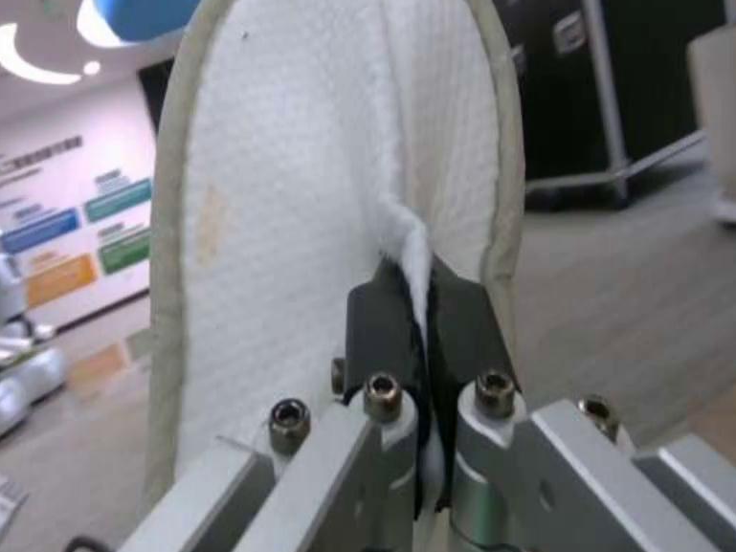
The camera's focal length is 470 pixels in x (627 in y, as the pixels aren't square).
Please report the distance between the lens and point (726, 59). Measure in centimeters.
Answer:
The camera is 115.9 cm from point (726, 59).
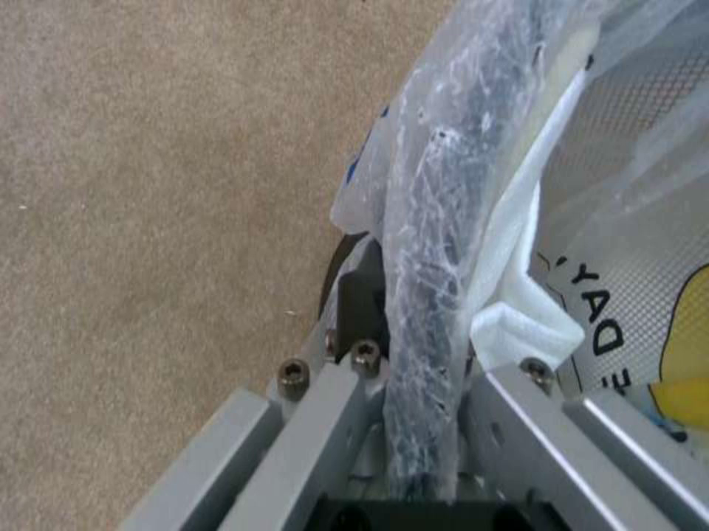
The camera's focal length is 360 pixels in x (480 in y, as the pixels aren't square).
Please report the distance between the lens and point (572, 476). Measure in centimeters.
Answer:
The camera is 6.6 cm from point (572, 476).
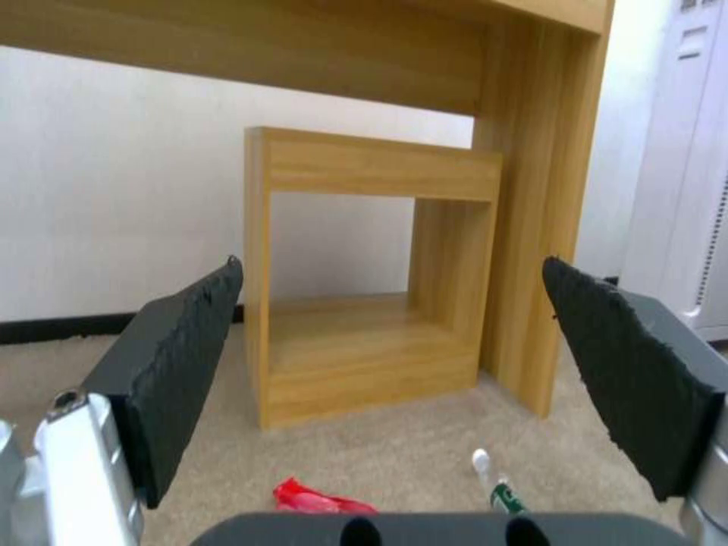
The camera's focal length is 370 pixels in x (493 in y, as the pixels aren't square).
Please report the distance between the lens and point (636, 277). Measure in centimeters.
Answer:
The camera is 143.7 cm from point (636, 277).
